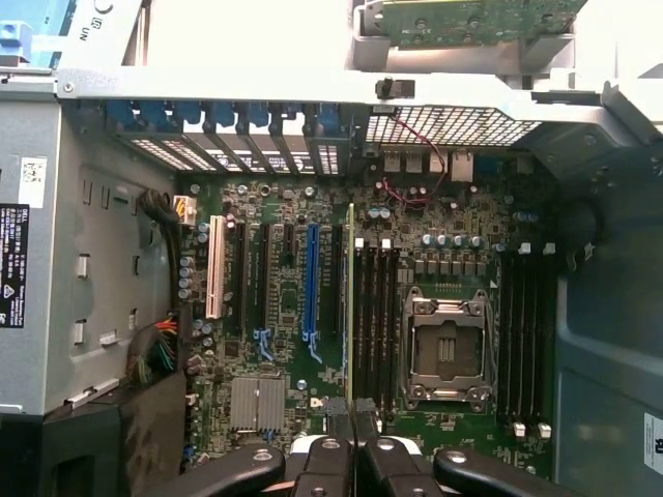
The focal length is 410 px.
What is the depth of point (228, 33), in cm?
37.9
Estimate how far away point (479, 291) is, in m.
0.346
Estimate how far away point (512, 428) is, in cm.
32.7
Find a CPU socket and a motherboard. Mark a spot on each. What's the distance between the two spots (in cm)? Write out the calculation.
CPU socket: pixel (445, 347), depth ≈ 34.4 cm
Motherboard: pixel (395, 289), depth ≈ 34.6 cm
Difference across the image ≈ 6.5 cm
Depth difference = 34.6 - 34.4 = 0.2 cm
Straight-line distance = √(difference across the image² + depth difference²) = √(6.5² + 0.2²) = 6.5 cm
